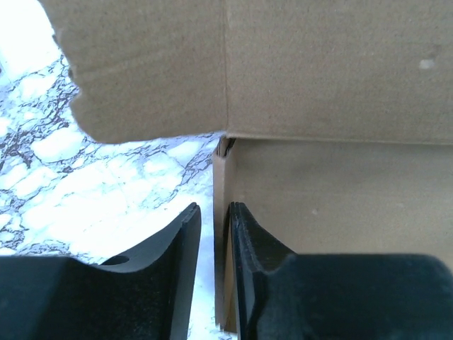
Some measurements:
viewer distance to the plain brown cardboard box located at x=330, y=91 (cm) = 8.5
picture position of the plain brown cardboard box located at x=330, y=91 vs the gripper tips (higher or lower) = higher
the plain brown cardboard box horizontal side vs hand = right
